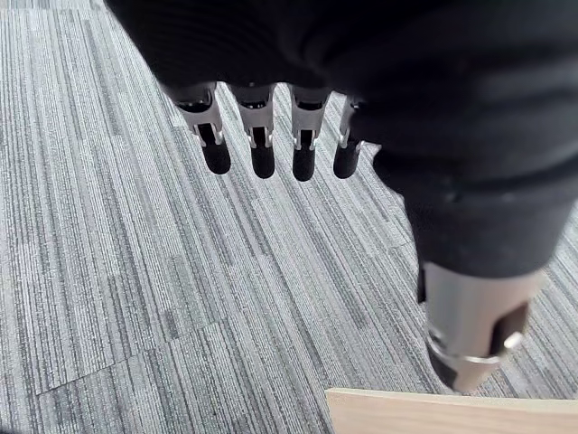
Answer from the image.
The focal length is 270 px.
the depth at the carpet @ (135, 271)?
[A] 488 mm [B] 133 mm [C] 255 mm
A

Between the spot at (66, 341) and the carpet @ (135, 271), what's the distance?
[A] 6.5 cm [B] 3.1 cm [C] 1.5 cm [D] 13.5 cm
D

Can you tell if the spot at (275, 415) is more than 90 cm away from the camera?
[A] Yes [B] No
B

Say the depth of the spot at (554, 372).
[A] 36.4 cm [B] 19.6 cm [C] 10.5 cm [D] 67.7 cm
D

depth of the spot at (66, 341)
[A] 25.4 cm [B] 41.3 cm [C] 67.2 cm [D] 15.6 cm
B

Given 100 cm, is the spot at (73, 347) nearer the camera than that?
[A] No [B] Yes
B

